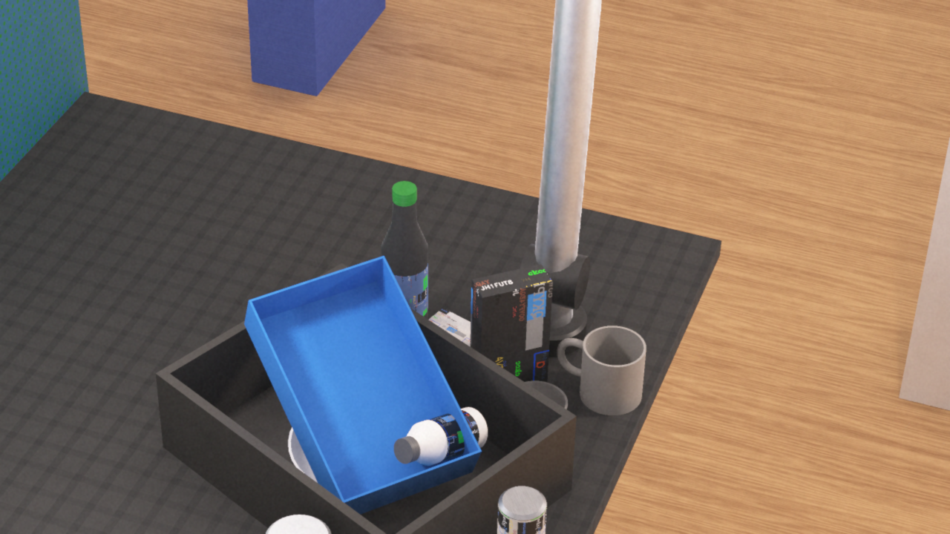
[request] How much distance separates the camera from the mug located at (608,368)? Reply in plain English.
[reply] Looking through the camera, the mug located at (608,368) is about 8 feet away.
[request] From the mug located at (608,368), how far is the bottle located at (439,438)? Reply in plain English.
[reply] The segment joining the mug located at (608,368) and the bottle located at (439,438) has a length of 1 foot.
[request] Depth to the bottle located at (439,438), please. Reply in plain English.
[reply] The bottle located at (439,438) has a depth from the camera of 8 feet.
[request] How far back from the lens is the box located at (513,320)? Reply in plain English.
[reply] The box located at (513,320) is at a depth of 8 feet.
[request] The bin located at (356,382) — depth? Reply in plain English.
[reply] Measured from the camera, the bin located at (356,382) is 8 feet away.
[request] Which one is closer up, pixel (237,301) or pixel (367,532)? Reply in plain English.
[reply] From the camera's viewpoint, the closer of pixel (237,301) and pixel (367,532) is pixel (367,532).
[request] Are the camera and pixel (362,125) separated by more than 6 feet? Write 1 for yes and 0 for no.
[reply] 1
